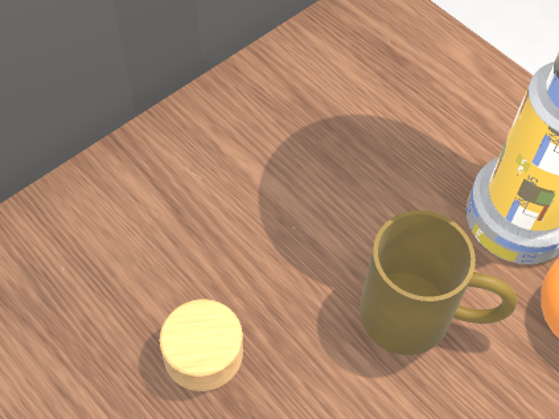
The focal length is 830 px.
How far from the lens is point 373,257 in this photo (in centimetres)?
53.3

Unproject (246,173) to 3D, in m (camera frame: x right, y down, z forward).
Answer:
(-0.026, -0.029, 0.670)

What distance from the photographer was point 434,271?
60.2cm

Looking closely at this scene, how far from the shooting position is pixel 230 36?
715 millimetres

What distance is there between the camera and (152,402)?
1.872ft

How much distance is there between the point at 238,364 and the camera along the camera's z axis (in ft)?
1.886

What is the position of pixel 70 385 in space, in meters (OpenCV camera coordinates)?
(-0.141, 0.119, 0.576)

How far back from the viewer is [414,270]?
2.018 feet

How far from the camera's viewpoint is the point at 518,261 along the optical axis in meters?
0.623

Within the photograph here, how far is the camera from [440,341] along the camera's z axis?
59.6 centimetres

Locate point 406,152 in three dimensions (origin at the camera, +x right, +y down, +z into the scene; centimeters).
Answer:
(10.6, -4.7, 68.4)

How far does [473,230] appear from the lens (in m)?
0.636
